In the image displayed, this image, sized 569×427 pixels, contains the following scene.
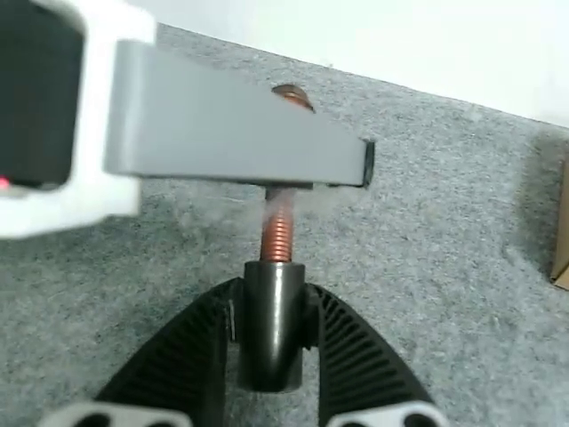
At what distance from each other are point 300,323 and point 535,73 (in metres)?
0.362

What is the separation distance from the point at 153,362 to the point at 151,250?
16.3 cm

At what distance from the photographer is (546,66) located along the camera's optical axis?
1.159ft

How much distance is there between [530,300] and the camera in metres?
0.228

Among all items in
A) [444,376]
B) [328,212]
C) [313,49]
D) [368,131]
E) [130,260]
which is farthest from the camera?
[313,49]

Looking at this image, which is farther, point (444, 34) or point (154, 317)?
point (444, 34)

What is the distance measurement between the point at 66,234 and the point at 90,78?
20.0 centimetres

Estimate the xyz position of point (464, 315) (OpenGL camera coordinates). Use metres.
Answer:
(0.092, -0.055, -0.218)

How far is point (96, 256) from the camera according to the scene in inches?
9.17

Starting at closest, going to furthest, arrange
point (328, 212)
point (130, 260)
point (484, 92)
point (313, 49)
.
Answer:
point (130, 260)
point (328, 212)
point (484, 92)
point (313, 49)

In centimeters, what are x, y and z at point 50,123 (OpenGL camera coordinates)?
(-4.4, 1.6, -7.2)

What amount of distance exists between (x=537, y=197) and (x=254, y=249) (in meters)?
0.214

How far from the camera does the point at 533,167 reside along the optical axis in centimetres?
32.5

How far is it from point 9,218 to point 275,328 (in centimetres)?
6.7

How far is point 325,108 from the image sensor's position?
1.227 ft

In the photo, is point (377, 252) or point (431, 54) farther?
point (431, 54)

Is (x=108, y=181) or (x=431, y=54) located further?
(x=431, y=54)

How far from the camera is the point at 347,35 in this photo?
41.5cm

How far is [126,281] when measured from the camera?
0.221 m

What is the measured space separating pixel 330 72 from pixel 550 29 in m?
0.201

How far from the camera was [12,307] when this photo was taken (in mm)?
206

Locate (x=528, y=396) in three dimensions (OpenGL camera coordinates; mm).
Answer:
(109, -85, -187)

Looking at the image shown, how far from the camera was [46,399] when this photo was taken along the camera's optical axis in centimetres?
17.4
